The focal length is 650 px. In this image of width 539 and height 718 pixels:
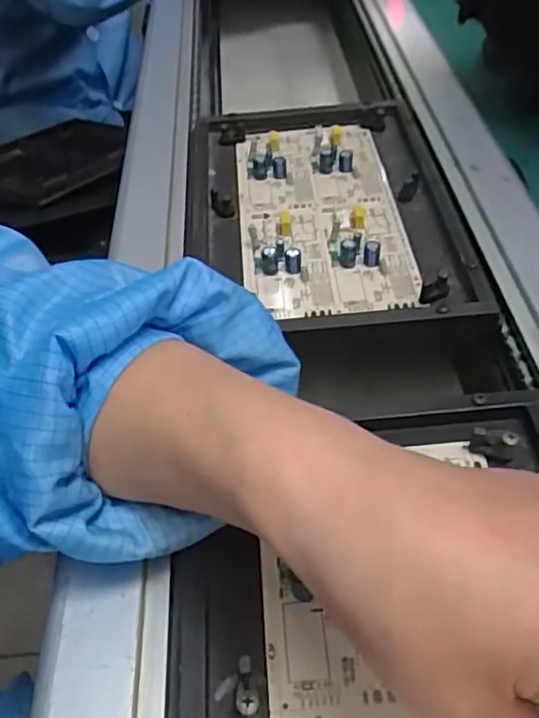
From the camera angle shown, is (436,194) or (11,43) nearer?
(436,194)

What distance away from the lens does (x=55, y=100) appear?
1.012 m

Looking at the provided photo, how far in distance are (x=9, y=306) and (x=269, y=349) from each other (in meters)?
0.106

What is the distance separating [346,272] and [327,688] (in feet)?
0.797

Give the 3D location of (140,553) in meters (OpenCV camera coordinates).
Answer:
(-0.048, 0.072, 0.237)

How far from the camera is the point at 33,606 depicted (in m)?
1.126

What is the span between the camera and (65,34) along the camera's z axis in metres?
0.988

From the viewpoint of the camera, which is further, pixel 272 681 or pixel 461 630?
pixel 272 681

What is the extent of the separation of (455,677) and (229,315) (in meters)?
0.159

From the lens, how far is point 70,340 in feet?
0.706

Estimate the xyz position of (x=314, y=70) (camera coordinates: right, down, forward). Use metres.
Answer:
(0.077, -0.488, 1.109)

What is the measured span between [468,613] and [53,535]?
14.1cm

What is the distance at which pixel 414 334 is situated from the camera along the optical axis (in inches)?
14.00

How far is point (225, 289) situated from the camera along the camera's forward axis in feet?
0.855

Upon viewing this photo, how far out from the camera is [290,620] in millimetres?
248

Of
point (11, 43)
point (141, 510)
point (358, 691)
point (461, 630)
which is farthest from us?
point (11, 43)

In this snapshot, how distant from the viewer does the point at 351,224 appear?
0.426 meters

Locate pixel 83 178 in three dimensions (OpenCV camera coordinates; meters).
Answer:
(-0.236, -0.229, 0.828)

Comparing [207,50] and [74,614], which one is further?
[207,50]

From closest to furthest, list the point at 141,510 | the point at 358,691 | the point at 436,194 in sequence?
the point at 358,691 → the point at 141,510 → the point at 436,194

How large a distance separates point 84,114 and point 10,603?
0.833 metres

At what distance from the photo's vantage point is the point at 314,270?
0.399 m

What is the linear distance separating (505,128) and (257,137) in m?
0.203
